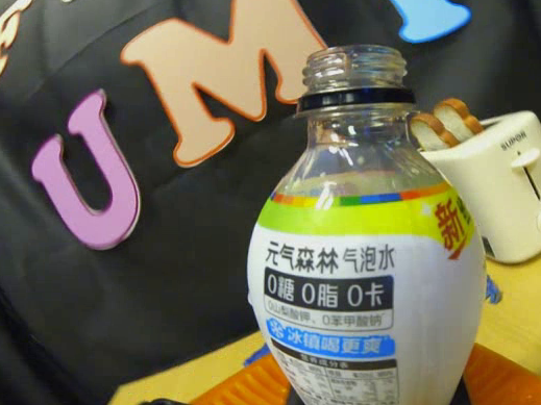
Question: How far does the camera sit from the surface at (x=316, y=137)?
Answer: 78 millimeters.

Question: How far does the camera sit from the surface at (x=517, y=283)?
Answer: 255 millimeters.

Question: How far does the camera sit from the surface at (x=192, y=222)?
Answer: 596 millimeters.

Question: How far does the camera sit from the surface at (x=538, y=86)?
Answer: 456 millimeters.

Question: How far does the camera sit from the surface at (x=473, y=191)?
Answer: 276 millimeters.

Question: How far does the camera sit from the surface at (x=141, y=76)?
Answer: 567 millimeters.

